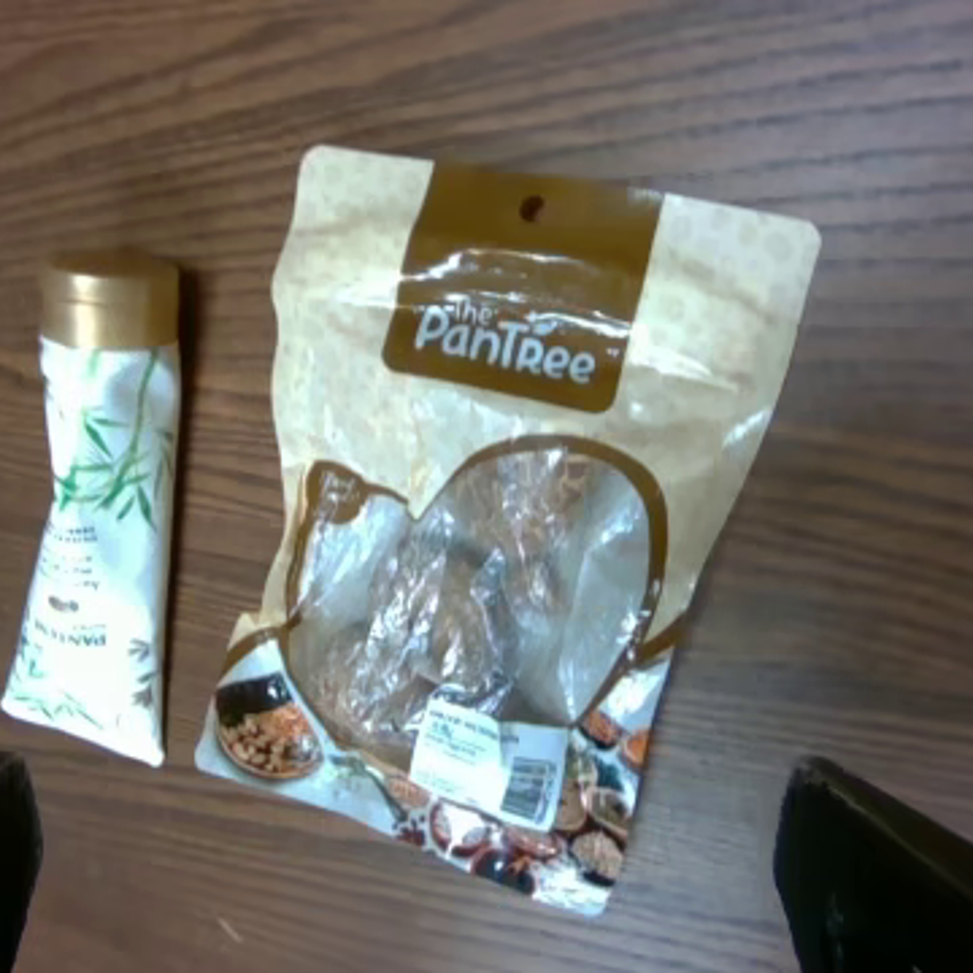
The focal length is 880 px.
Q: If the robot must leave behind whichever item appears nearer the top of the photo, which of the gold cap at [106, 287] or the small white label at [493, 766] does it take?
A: the small white label
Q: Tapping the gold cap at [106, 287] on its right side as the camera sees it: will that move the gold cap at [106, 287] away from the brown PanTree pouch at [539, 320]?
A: yes
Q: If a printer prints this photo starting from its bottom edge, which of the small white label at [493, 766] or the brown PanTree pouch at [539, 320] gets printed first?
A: the small white label
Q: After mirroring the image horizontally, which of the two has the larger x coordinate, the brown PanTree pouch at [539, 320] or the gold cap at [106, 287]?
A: the gold cap
